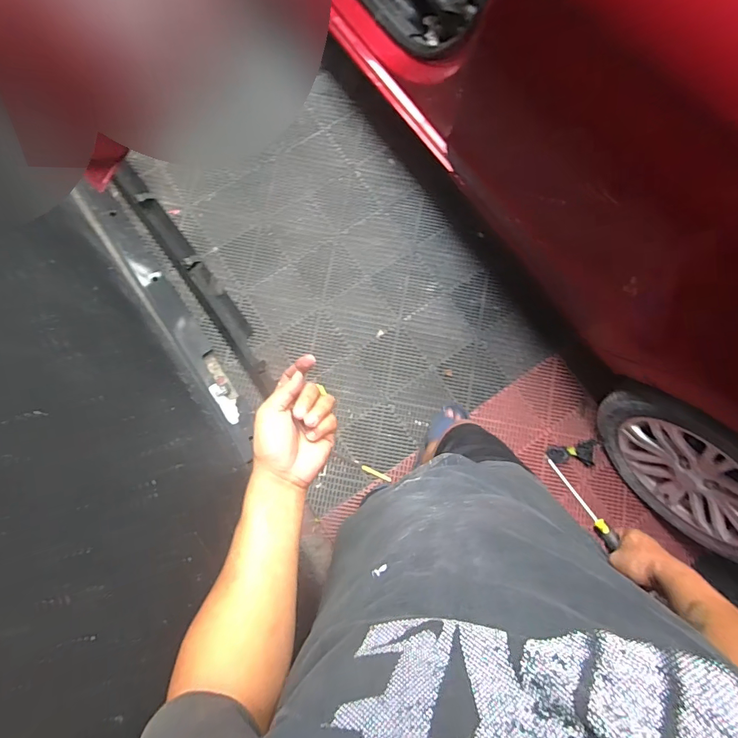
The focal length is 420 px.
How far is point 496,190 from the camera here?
4.321 ft

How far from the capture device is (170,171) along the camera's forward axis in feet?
5.39

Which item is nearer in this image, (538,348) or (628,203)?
(628,203)

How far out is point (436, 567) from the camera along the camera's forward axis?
34.6cm

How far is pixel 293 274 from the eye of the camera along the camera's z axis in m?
1.54

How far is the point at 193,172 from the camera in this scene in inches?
64.89

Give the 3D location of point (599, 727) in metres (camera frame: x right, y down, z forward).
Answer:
(0.111, 0.173, 0.201)

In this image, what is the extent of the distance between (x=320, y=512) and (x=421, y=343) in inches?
27.05

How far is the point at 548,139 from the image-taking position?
1.14 meters

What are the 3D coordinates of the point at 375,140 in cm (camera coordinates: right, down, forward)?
(2.5, -91.9, 167.8)

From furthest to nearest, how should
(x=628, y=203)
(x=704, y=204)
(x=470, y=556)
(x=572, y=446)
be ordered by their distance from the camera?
(x=572, y=446)
(x=628, y=203)
(x=704, y=204)
(x=470, y=556)

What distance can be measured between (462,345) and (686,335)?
660mm

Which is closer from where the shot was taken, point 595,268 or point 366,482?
point 595,268

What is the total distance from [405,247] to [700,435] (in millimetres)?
1073

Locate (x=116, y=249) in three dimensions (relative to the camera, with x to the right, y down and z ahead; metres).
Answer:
(-0.934, -0.442, 1.541)

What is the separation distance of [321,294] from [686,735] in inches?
57.01

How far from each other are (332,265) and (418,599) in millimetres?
1375

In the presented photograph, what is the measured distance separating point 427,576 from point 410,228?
1440mm

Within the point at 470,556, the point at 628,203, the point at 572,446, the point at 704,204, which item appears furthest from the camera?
the point at 572,446

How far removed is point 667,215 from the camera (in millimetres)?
1098

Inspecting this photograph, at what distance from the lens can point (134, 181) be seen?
5.277 ft

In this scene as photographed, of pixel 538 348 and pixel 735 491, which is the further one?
pixel 538 348

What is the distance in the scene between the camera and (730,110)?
33.32 inches
